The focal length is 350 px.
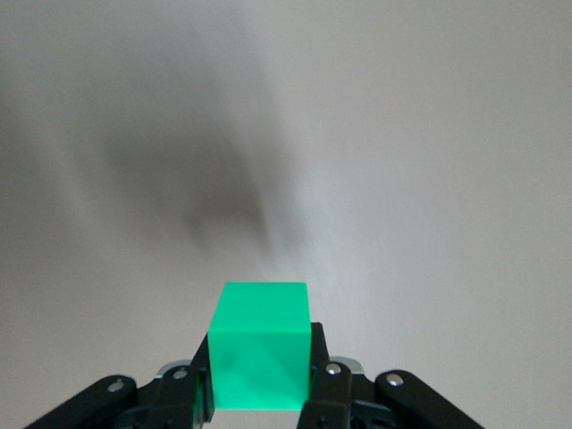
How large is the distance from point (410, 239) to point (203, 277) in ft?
0.515

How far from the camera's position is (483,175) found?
0.259 metres

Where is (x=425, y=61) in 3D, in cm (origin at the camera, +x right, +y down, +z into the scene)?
(9.9, -11.1, 24.7)

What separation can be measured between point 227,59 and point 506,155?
0.711ft

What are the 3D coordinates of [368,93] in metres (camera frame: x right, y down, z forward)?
(0.058, -0.088, 0.247)

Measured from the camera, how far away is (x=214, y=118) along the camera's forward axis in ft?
0.793

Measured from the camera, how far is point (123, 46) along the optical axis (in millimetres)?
233

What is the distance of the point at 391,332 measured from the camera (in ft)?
0.876

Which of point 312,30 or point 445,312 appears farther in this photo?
point 445,312

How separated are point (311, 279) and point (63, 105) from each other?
0.694 feet

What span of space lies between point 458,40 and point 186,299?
0.897 ft

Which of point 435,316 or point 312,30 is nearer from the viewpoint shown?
point 312,30

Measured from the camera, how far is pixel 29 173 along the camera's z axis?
23.7 cm

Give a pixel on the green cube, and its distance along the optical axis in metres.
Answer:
(259, 345), 0.120 metres

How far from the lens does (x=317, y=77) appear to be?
24.3 centimetres

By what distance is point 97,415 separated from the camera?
3.78 inches

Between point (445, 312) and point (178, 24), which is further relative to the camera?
point (445, 312)

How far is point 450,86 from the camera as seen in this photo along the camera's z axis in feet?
0.821
